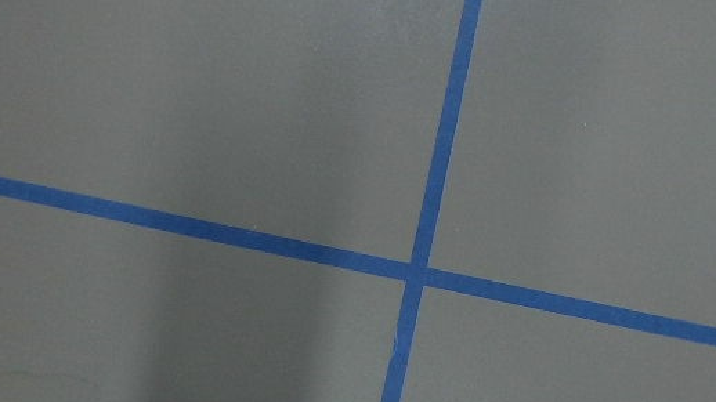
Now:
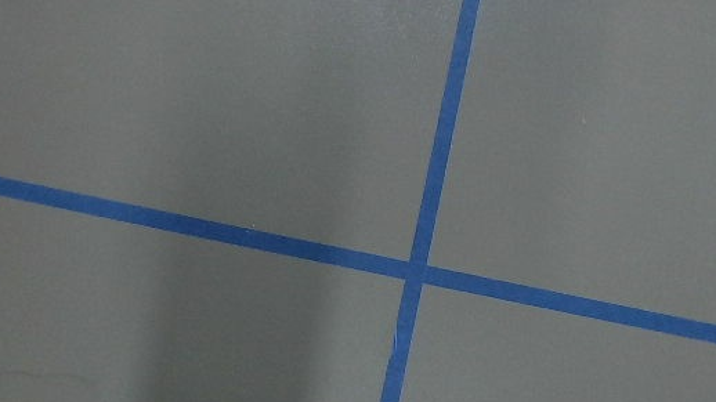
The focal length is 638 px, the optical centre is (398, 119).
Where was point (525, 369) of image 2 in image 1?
[525, 371]
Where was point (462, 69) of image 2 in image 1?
[463, 72]
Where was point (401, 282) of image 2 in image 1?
[402, 284]
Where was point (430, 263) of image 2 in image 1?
[431, 265]
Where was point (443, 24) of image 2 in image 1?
[444, 26]
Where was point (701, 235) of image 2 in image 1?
[701, 238]
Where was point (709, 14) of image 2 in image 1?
[710, 18]
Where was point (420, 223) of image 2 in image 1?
[421, 225]
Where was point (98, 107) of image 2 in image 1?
[100, 107]
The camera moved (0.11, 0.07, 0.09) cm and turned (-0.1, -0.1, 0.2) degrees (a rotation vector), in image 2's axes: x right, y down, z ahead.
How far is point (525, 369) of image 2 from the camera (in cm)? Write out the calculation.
In image 1: (525, 371)
Lens distortion: small
Without the rotation = (525, 371) rotated by (0.1, 0.1, -0.2) degrees = (527, 369)
Shift in x = 527 - 525 = 2 px, too small to triangulate
Depth ≈ 35.6 cm
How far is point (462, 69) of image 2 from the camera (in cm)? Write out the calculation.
In image 1: (463, 72)
Lens distortion: small
Without the rotation = (463, 72) rotated by (0.1, 0.1, -0.2) degrees = (464, 71)
Shift in x = 464 - 462 = 2 px, too small to triangulate
Depth ≈ 37.4 cm
